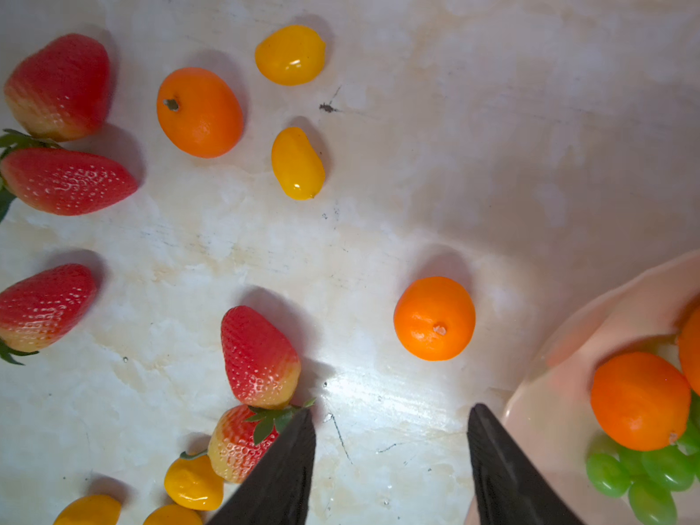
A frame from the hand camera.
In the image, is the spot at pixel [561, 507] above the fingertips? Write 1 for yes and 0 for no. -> 0
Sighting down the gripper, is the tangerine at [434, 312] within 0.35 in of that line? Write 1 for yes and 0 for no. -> 0
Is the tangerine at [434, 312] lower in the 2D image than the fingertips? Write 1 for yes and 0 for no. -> 0
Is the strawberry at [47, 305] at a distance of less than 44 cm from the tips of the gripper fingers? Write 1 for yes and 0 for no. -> 1
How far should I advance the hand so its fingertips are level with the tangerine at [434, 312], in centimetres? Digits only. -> 6.4
